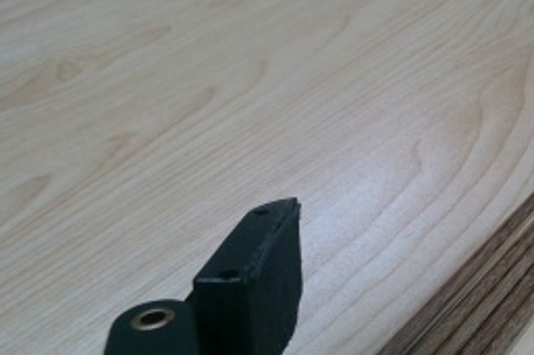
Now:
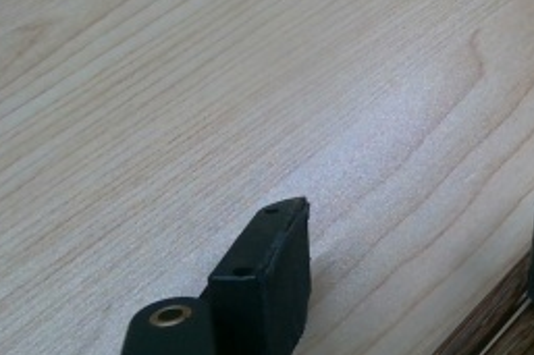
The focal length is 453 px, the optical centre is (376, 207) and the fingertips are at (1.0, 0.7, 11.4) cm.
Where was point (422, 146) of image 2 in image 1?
[381, 216]
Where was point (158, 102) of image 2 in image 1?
[205, 187]
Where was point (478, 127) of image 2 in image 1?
[418, 204]
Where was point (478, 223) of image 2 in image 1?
[416, 265]
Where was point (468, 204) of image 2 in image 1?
[410, 253]
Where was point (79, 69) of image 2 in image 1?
[152, 165]
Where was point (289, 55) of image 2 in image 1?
[293, 157]
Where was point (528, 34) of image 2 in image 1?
[451, 144]
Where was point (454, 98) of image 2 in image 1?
[401, 185]
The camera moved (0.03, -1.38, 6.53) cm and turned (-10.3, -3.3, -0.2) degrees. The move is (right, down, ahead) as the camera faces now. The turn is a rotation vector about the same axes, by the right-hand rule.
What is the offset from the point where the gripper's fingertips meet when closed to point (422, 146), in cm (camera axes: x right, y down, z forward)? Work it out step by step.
In image 1: (381, 216)
Lens distortion: small, but the parallax is too slight for a reliable depth
Estimated depth ≈ 12.8 cm
Right of the camera = (x - centre x) · depth / focal length = (422 - 376) · 12.8 / 453 = 1.3 cm
Down from the camera = (y - centre y) · depth / focal length = (146 - 207) · 12.8 / 453 = -1.7 cm
Offset = (right, down, depth) - fingertips = (1.3, -1.7, 12.8) - (1.0, 0.7, 11.4) = (0.3, -2.4, 1.4) cm
Is that point where the fingertips would close? no
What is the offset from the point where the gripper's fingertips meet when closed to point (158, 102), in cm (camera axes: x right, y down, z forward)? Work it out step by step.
In image 1: (205, 187)
Lens distortion: small
Corrected for the turn = (205, 187) rotated by (10.3, 3.3, 0.2) degrees = (231, 105)
Disparity in x = 231 - 158 = 73 px
Pixels from centre = 231 - 376 = -145 px
Depth = (focal length · move right - pixels from centre · move ahead) / disparity = (453 · 0.03 - (-145) · 6.53) / 73 = (13.59 - (-946.85)) / 73 = 960.44 / 73 = 13.2 cm
Right of the camera = (x - centre x) · depth / focal length = (158 - 376) · 13.2 / 453 = -6.4 cm
Down from the camera = (y - centre y) · depth / focal length = (102 - 207) · 13.2 / 453 = -3.1 cm
Offset = (right, down, depth) - fingertips = (-6.4, -3.1, 13.2) - (1.0, 0.7, 11.4) = (-7.4, -3.8, 1.8) cm
Is that point where the fingertips would close? no
